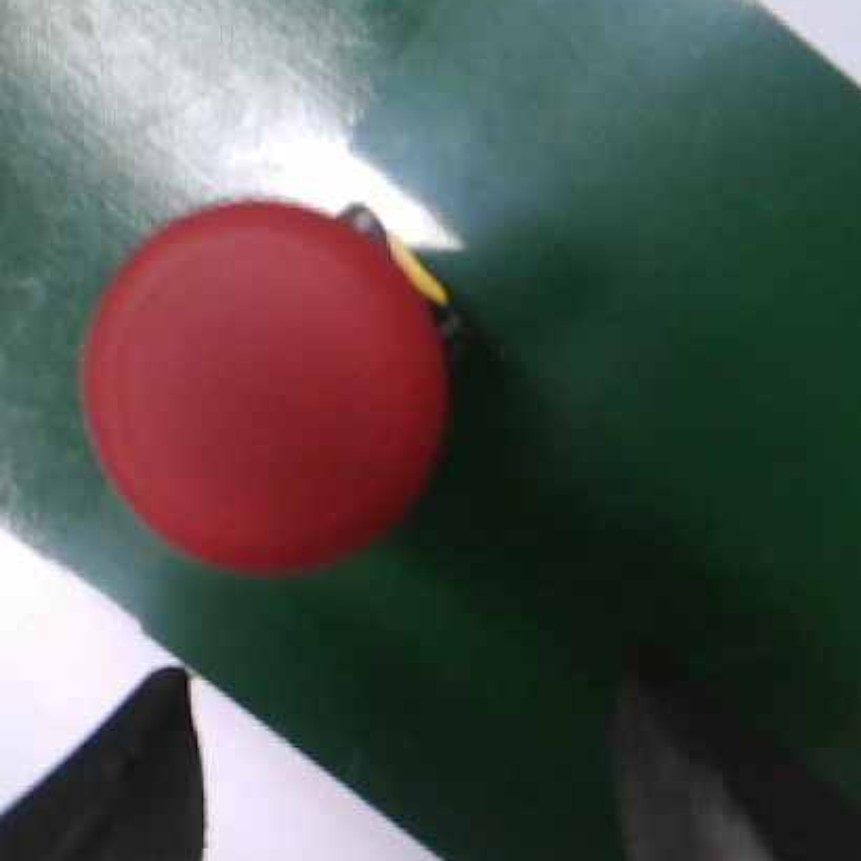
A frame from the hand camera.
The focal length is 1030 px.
Question: How far above or below the gripper's pointing line does the red button sit in the in-hand camera, in cm?
Answer: up by 4.4

Question: does the tool need to go right to center on the red button
Answer: no

Question: Along the viewing direction, how far away is the red button, in cm? Just the number.
Answer: 10.2

